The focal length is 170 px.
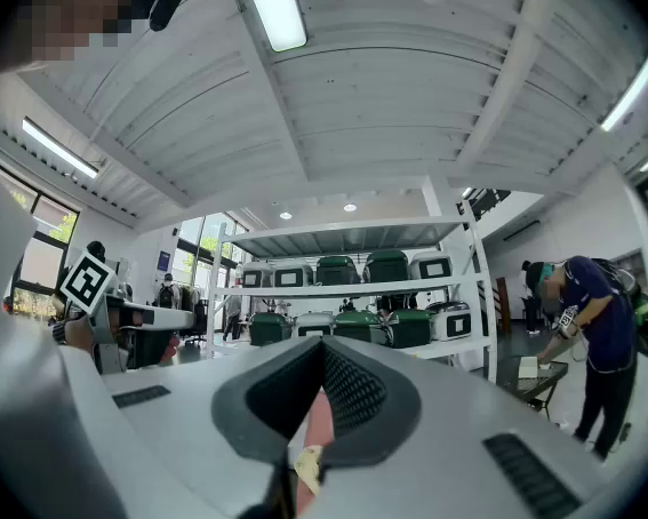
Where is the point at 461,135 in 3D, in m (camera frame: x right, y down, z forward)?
(1.357, -1.227, 1.192)

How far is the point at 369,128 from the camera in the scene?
52.07 inches

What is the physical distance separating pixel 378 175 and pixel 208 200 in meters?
2.34

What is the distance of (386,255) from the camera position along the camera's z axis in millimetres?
1094

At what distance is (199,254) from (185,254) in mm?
514

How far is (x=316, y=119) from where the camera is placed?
1.26 m

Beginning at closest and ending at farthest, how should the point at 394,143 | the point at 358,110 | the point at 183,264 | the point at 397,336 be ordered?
1. the point at 397,336
2. the point at 358,110
3. the point at 394,143
4. the point at 183,264

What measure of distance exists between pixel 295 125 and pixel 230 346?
6.167 ft

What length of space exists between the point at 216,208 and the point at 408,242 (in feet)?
8.16

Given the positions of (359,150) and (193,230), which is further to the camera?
(193,230)

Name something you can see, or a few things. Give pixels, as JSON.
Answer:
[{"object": "cloth", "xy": [304, 464]}]

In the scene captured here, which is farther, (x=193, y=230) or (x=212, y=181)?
(x=193, y=230)

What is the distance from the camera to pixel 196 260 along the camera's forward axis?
16.075ft

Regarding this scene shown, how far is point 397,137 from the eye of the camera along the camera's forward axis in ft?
4.53

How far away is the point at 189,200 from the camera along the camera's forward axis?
2209mm

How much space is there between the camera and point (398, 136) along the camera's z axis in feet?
4.50

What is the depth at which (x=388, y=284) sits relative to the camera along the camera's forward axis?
37.46 inches

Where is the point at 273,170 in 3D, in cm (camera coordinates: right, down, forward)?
(-60.6, -106.1, 188.2)
